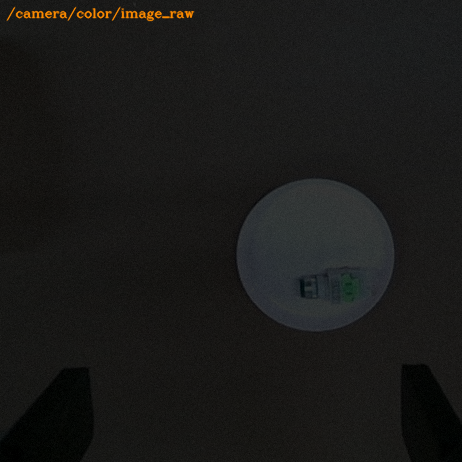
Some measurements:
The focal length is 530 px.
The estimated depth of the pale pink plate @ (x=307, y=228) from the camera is 624 millimeters.
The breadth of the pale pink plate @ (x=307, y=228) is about 186 millimeters.
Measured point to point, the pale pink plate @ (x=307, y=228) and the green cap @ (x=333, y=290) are 77 millimeters apart.
